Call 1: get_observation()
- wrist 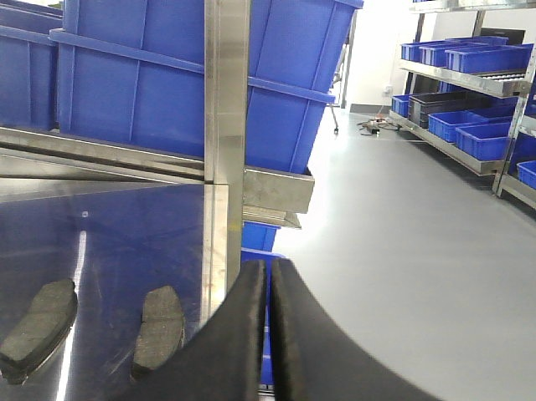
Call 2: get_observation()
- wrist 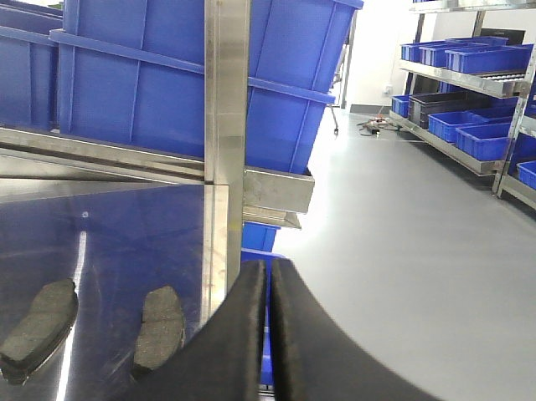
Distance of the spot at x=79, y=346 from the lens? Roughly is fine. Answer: The spot at x=79, y=346 sits about 0.3 meters away.
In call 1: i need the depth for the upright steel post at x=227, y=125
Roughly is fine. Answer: Estimated at 0.6 meters.
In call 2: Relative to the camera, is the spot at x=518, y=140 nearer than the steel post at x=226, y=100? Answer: no
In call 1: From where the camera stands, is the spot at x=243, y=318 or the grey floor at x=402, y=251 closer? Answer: The spot at x=243, y=318, I think.
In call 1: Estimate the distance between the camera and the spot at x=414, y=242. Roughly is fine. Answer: Around 2.2 meters.
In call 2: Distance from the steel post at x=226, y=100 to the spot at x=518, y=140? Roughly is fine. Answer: That's roughly 2.7 meters.
